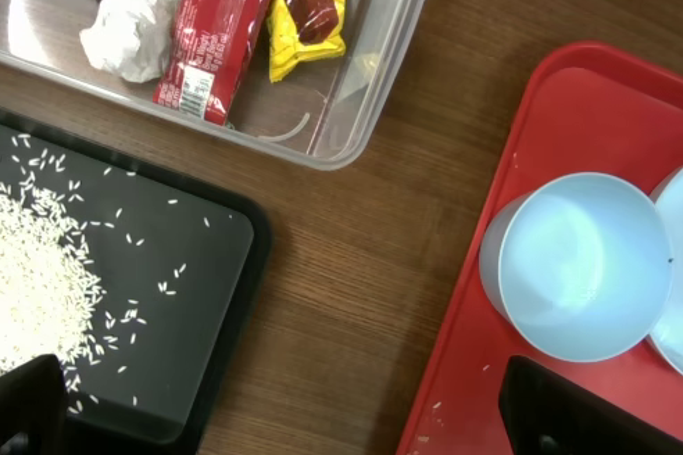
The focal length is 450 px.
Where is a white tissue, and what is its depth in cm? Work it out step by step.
Location: (127, 42)
Edges: (99, 12), (170, 27)
Apparent size = sqrt((170 - 99)^2 + (27 - 12)^2) = 73 px
Real size ≈ 3.8 cm
Depth = focal length * real size / apparent size = 450 * 3.8 / 73 = 23.4 cm
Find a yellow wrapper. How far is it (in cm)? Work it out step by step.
Location: (290, 52)
Edges: (268, 24), (342, 24)
Apparent size = 342 - 268 = 74 px
Real size ≈ 4.5 cm
Depth = focal length * real size / apparent size = 450 * 4.5 / 74 = 27.4 cm
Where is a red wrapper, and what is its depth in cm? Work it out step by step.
Location: (225, 0)
Edges: (176, 22), (253, 48)
Apparent size = sqrt((253 - 176)^2 + (48 - 22)^2) = 81 px
Real size ≈ 4.5 cm
Depth = focal length * real size / apparent size = 450 * 4.5 / 81 = 25.0 cm
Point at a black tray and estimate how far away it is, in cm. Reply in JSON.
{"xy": [121, 434], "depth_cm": 29.4}
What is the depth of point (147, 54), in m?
0.254
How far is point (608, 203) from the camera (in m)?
0.298
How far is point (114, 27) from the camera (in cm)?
24.0
